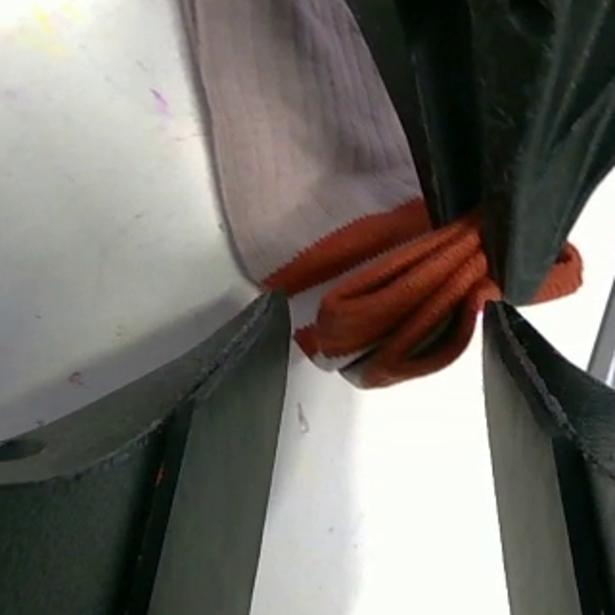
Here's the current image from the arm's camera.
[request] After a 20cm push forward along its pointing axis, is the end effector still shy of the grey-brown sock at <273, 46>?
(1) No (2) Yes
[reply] 1
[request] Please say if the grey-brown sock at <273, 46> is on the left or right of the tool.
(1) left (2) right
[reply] 1
